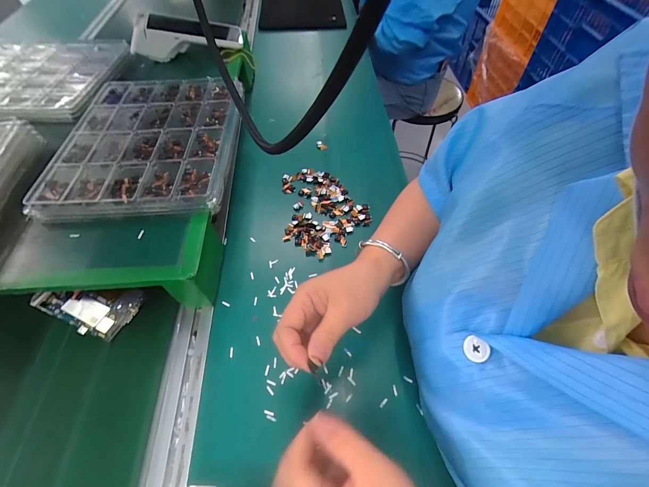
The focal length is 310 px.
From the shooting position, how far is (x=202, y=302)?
395 mm

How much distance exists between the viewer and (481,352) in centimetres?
22.6

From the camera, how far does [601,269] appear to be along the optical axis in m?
0.165

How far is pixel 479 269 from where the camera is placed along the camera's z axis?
0.775ft

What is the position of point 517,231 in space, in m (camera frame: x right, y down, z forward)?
(0.140, -0.009, 0.222)

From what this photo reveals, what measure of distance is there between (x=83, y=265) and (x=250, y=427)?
254 mm

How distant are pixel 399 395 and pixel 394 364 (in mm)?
33

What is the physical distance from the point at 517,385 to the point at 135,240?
391 mm

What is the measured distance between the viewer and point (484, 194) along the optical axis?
9.20 inches

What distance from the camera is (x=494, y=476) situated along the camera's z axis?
0.627 ft

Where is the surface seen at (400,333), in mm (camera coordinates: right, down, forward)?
(92, 109, 371)

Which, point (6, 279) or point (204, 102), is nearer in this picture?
point (6, 279)

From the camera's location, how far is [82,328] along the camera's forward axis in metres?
0.359

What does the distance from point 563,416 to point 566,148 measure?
16.5 centimetres

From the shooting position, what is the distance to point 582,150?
0.641ft

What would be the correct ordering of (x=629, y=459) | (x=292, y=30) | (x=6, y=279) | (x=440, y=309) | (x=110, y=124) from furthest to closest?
1. (x=292, y=30)
2. (x=110, y=124)
3. (x=6, y=279)
4. (x=440, y=309)
5. (x=629, y=459)

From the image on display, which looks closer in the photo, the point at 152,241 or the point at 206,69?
the point at 152,241

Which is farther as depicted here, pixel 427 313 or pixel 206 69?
pixel 206 69

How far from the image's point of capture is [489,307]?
23.4cm

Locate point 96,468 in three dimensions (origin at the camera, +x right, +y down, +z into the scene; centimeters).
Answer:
(-32.3, 31.8, 43.4)

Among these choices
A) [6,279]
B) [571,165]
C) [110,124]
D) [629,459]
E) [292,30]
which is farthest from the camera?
[292,30]

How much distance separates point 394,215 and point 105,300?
369 millimetres

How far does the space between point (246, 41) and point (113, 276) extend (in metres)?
0.619
